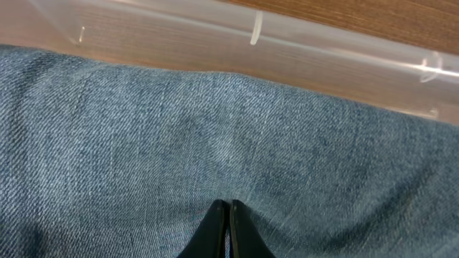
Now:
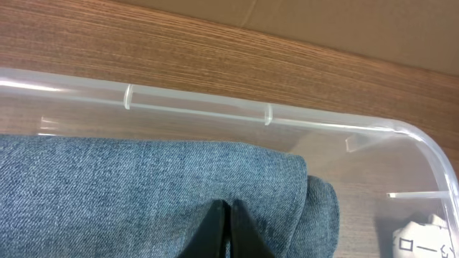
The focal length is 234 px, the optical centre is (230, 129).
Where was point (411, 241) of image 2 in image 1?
out of view
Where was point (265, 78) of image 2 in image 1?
[402, 27]
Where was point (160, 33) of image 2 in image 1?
out of view
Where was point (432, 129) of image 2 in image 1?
out of view
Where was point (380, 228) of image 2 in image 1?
out of view
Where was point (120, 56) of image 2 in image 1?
out of view
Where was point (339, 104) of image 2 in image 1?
out of view
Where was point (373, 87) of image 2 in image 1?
out of view
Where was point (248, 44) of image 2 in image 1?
out of view
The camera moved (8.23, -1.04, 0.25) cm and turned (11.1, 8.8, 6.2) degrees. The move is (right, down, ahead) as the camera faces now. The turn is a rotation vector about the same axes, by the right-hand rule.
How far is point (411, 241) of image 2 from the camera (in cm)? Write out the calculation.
Match in image 1: out of view, so can't triangulate
Depth ≈ 21.5 cm
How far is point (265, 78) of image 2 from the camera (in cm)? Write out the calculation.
Match in image 1: (402, 27)
Lens distortion: small
Corrected for the turn = (402, 27) rotated by (-11.1, -8.8, -6.2) degrees = (336, 70)
Shift in x = 336 - 265 = 71 px
Pixels from centre = 336 - 230 = 106 px
Depth = (focal length * move right - pixels from centre * move ahead) / shift = (234 * 8.23 - 106 * 0.25) / 71 = (1925.82 - 26.5) / 71 = 1899.32 / 71 = 26.8 cm
